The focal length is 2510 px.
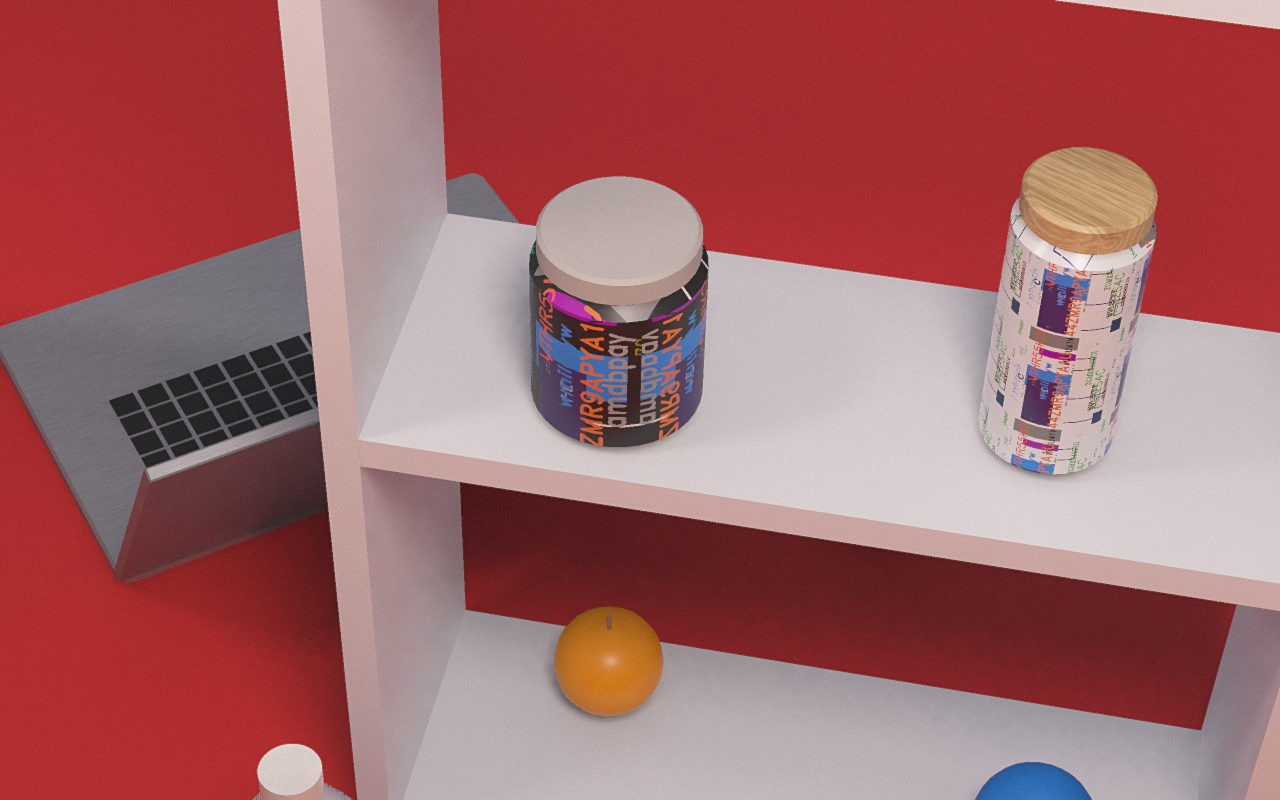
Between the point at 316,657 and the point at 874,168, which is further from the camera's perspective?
the point at 874,168

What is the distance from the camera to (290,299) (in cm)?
165.5

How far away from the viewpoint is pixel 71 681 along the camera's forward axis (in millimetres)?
1437

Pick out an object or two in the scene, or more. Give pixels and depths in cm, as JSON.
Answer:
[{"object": "jar", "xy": [618, 311], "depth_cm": 107.2}]

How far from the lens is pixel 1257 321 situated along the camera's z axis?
1676 millimetres

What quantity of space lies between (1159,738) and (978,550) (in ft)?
1.149

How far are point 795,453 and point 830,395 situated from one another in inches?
1.65

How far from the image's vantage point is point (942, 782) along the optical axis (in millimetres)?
1376

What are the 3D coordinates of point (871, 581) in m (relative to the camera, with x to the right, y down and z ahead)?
(0.139, 0.109, 1.503)

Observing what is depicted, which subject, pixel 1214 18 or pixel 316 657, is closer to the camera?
pixel 1214 18

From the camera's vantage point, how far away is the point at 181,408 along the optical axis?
1580mm

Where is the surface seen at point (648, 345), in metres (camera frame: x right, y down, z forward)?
(0.004, -0.024, 1.084)

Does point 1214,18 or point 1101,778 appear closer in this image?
point 1214,18

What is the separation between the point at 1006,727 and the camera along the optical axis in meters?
1.404

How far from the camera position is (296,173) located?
102.9cm

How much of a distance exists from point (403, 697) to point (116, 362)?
15.79 inches

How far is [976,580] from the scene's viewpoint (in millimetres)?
1505

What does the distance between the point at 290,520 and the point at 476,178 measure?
33.5 centimetres
